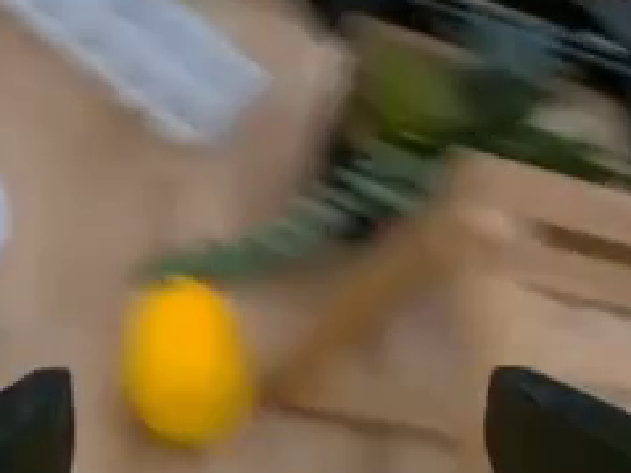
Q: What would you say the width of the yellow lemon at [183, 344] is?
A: About 4.8 centimeters
